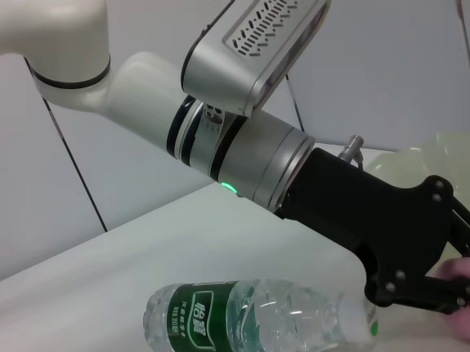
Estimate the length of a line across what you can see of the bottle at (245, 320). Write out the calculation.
Physical span: about 17.9 cm
Opposite edges: (144, 320), (377, 322)
Span in pixels = sqrt((377 - 144)^2 + (322 - 320)^2) = 233 px
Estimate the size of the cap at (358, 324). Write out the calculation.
Physical span: about 3.0 cm
Opposite edges: (358, 296), (358, 343)
Span in pixels = 343 - 296 = 47 px
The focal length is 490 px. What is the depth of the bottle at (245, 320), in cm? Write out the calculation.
Depth = focal length * physical span / span in pixels = 490 * 17.9 / 233 = 37.6 cm
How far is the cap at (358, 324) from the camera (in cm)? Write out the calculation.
Depth = focal length * physical span / span in pixels = 490 * 3.0 / 47 = 31.3 cm
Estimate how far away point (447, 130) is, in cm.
59.5
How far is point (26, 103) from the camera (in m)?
0.76
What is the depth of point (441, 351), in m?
0.33
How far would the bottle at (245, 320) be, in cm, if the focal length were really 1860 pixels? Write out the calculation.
Depth = focal length * physical span / span in pixels = 1860 * 17.9 / 233 = 142.9 cm
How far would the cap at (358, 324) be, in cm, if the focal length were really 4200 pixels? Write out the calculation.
Depth = focal length * physical span / span in pixels = 4200 * 3.0 / 47 = 268.1 cm
